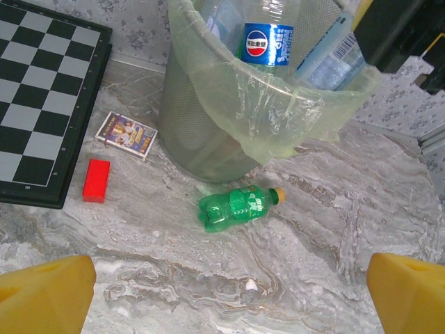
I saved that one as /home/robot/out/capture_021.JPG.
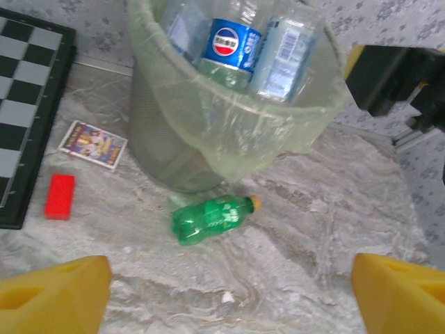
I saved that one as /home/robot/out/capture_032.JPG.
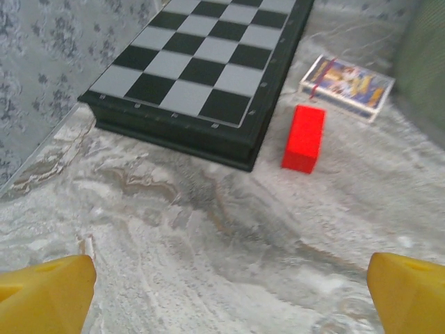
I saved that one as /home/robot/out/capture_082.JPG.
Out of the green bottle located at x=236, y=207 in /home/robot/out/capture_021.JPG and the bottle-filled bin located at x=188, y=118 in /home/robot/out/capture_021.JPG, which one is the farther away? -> the green bottle
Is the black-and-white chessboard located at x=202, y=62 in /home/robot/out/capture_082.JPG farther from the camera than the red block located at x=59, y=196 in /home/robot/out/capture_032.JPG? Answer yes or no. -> no
